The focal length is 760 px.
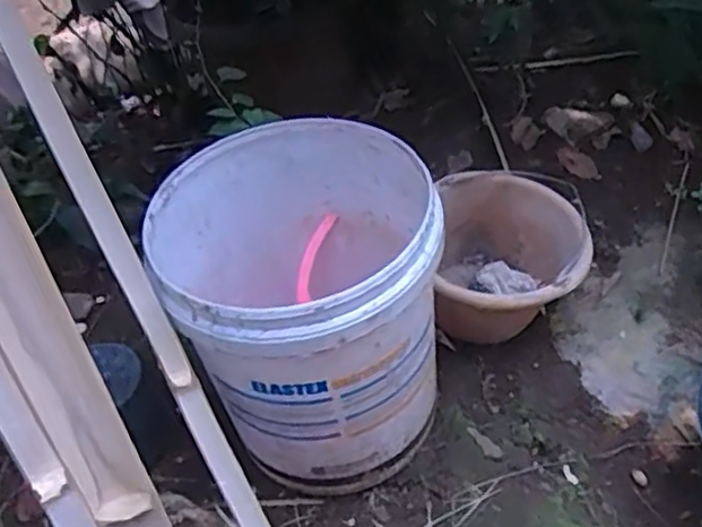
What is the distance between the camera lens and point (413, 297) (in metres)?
0.761

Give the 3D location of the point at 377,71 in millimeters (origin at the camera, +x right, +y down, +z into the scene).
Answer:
(56, -412, 1629)

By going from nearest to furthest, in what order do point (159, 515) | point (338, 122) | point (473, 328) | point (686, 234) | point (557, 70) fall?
point (159, 515) < point (338, 122) < point (473, 328) < point (686, 234) < point (557, 70)

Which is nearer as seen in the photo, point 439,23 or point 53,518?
point 53,518

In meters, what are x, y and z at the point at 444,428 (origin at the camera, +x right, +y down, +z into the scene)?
(0.125, 0.219, 1.006)

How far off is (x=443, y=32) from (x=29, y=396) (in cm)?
116.7

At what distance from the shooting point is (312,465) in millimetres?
905

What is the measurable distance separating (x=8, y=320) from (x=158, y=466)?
0.412 meters

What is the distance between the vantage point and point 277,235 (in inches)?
38.22

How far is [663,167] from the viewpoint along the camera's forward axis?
4.329 ft

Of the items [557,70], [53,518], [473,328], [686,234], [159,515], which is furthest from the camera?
[557,70]

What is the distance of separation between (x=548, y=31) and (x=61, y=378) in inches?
47.06

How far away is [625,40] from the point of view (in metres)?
1.637

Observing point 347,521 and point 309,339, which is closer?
point 309,339

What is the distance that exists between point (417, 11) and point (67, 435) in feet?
4.145

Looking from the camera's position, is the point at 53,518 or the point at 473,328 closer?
the point at 53,518

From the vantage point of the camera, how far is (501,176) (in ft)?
3.714

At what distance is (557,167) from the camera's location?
55.10 inches

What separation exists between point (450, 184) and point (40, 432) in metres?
0.656

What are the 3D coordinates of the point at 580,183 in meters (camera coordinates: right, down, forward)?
(0.414, -0.144, 1.355)

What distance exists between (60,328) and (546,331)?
71.2 centimetres

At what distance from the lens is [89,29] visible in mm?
2166

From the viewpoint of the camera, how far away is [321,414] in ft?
2.714
